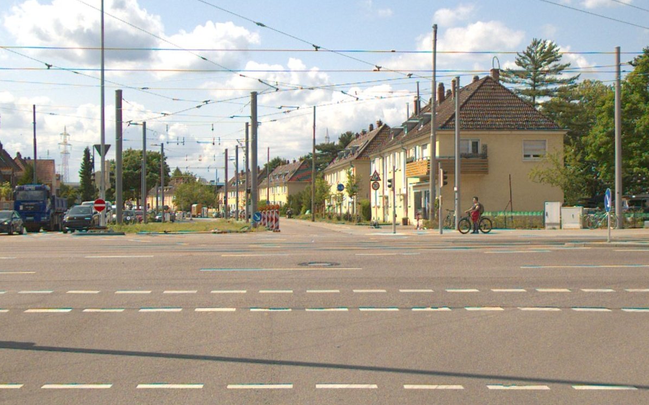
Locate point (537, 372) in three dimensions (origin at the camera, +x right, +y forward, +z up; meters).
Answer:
(1.84, 7.53, -1.41)

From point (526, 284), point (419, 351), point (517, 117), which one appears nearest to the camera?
point (419, 351)

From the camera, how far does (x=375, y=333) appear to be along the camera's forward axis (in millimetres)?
9448

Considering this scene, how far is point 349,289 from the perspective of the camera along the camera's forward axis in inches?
521

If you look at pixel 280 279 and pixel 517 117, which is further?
pixel 517 117

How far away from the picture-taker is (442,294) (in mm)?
12745

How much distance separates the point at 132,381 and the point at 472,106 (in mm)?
55306

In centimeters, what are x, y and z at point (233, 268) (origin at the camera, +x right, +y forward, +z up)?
(-169, 1633, -118)

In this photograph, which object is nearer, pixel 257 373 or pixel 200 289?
pixel 257 373

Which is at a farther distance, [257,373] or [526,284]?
[526,284]

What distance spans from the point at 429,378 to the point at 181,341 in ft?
9.69

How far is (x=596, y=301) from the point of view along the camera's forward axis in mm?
12016

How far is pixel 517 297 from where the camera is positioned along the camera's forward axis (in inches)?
482

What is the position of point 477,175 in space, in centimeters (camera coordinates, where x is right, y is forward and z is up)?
(1049, 5938, 176)

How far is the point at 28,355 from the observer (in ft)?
27.3

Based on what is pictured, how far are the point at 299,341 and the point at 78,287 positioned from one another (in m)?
5.88

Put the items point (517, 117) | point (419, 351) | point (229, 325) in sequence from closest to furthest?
point (419, 351) < point (229, 325) < point (517, 117)

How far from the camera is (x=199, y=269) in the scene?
16.3 meters

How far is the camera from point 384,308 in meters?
11.3

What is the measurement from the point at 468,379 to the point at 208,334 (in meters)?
3.19

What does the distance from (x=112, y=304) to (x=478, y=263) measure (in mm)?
8029

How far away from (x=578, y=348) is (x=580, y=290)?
4.58 meters

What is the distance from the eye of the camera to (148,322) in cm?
1020
